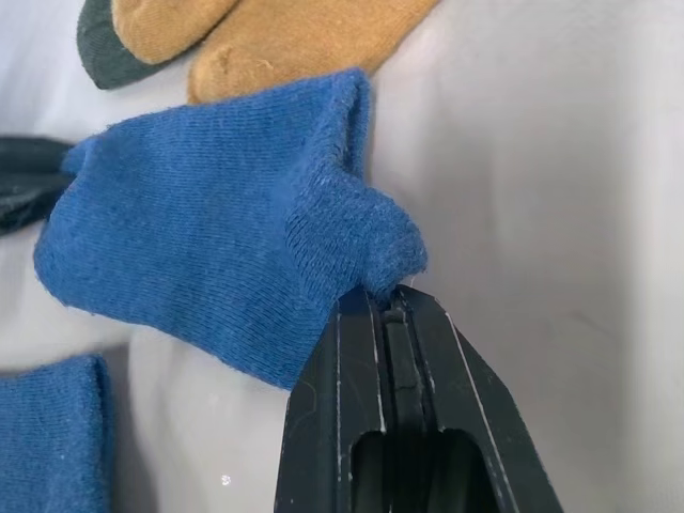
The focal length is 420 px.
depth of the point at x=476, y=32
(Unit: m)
About 0.127 meters

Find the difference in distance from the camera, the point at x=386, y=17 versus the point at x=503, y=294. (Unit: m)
About 0.028 meters

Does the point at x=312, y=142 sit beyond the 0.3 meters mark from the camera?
No

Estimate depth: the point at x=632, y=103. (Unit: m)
About 0.105 meters

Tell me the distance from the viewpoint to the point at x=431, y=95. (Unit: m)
About 0.128 meters

